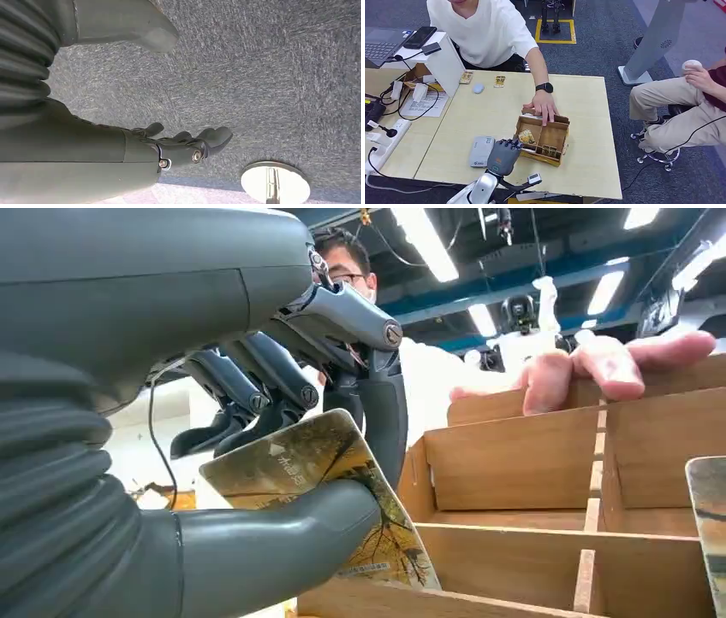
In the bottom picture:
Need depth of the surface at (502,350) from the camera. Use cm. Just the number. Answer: 192.5
